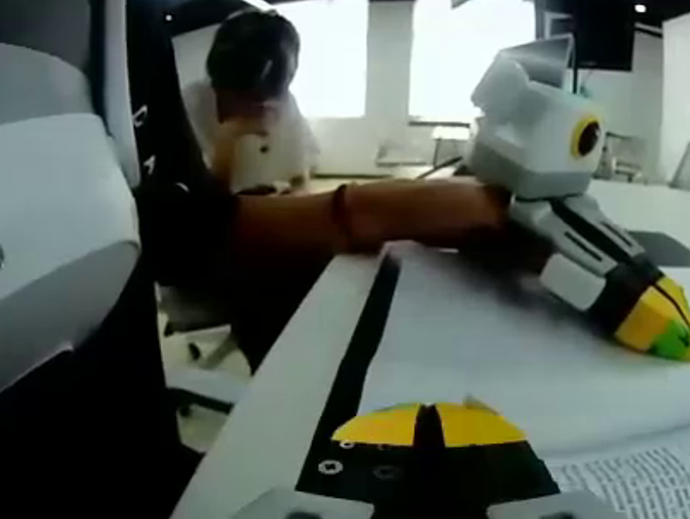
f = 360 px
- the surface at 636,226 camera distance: 34 centimeters.
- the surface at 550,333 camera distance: 17 centimeters.
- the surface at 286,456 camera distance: 12 centimeters.
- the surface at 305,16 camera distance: 408 centimeters.
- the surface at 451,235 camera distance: 24 centimeters.
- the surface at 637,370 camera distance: 12 centimeters.
